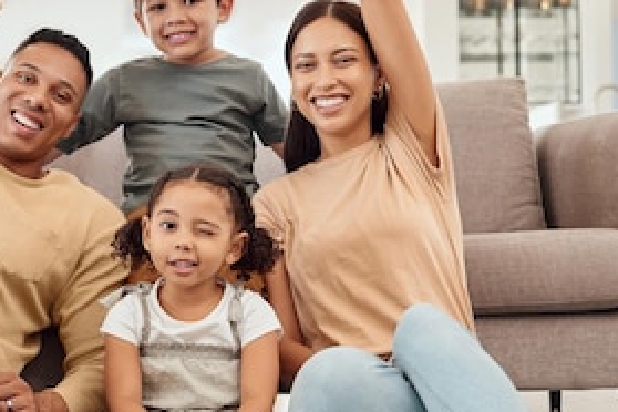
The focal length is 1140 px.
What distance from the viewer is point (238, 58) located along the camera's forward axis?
6.72 feet

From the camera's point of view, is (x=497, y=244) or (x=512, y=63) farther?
(x=512, y=63)

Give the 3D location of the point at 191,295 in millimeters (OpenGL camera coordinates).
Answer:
(-160, -122, -1552)

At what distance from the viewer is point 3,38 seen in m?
8.62

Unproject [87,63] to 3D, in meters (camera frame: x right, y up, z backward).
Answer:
(-0.33, 0.21, -1.69)

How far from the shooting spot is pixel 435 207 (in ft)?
5.41

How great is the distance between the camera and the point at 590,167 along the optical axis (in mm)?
2339

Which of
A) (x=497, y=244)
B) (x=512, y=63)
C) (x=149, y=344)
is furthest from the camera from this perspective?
(x=512, y=63)

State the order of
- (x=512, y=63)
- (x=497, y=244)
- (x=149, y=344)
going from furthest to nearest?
(x=512, y=63) → (x=497, y=244) → (x=149, y=344)

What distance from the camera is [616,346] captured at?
2.12 m

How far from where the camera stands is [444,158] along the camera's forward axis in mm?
1674

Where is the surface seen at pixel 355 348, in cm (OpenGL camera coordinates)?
(6, -18, -143)

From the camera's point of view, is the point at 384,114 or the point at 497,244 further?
the point at 497,244

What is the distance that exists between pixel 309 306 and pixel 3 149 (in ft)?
1.61

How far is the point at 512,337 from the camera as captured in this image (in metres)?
2.12

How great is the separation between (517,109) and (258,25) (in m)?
6.80

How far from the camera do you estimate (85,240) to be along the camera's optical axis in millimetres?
1605

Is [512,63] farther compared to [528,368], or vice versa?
[512,63]

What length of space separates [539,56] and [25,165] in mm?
6592

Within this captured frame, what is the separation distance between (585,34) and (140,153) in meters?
6.35

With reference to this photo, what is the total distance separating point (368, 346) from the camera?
5.03ft

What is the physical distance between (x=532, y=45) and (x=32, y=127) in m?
6.61

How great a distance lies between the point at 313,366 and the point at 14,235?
44 centimetres
